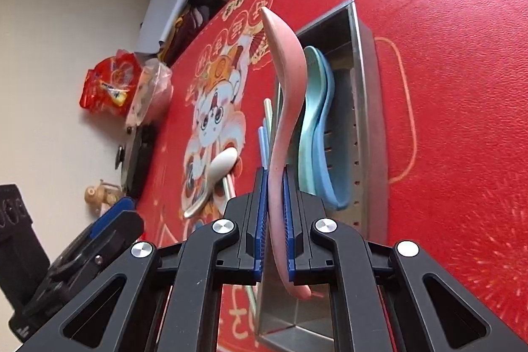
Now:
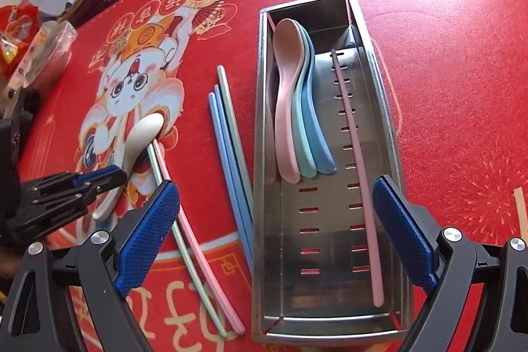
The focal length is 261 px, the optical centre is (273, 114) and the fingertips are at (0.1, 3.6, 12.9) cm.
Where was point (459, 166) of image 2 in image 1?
[477, 214]
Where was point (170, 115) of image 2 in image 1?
[237, 147]
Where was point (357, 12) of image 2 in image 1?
[357, 25]
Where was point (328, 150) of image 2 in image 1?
[330, 189]
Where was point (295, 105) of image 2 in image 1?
[304, 144]
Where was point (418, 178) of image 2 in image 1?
[423, 224]
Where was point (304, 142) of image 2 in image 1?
[308, 181]
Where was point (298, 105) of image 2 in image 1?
[307, 144]
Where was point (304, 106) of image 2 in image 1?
[314, 143]
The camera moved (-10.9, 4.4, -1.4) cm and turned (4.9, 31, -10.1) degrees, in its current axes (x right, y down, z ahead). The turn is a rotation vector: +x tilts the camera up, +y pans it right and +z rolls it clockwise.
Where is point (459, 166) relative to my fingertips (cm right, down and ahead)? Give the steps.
Same point in image 1: (477, 214)
Lens distortion: large, but it mostly cancels out here
Corrected for the turn = (477, 214) rotated by (-4.9, -31, 10.1) degrees = (291, 235)
Parallax in x = 291 - 459 = -168 px
Pixels from centre = 291 - 273 = 18 px
Depth = (focal length * move right - pixels from centre * move ahead) / parallax = (261 * (-10.9) - 18 * (-1.4)) / (-168) = (-2844.9 - (-25.2)) / (-168) = -2819.7 / (-168) = 16.8 cm
Right of the camera: about 15.0 cm
Down from the camera: about 4.2 cm
Offset = (right, down, depth) - fingertips = (15.0, 4.2, 16.8) - (0.1, 3.6, 12.9) = (14.9, 0.6, 3.9) cm
Between the fingers? no
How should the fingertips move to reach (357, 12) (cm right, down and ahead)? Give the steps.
Same point in image 1: (357, 25)
Lens distortion: large, but it mostly cancels out here
Corrected for the turn = (357, 25) rotated by (-4.9, -31, 10.1) degrees = (224, 55)
Parallax in x = 224 - 357 = -133 px
Pixels from centre = 224 - 273 = -49 px
Depth = (focal length * move right - pixels from centre * move ahead) / parallax = (261 * (-10.9) - (-49) * (-1.4)) / (-133) = (-2844.9 - 68.6) / (-133) = -2913.5 / (-133) = 21.9 cm
Right of the camera: about 7.7 cm
Down from the camera: about -9.5 cm
Offset = (right, down, depth) - fingertips = (7.7, -9.5, 21.9) - (0.1, 3.6, 12.9) = (7.6, -13.1, 9.0) cm
Between the fingers? no
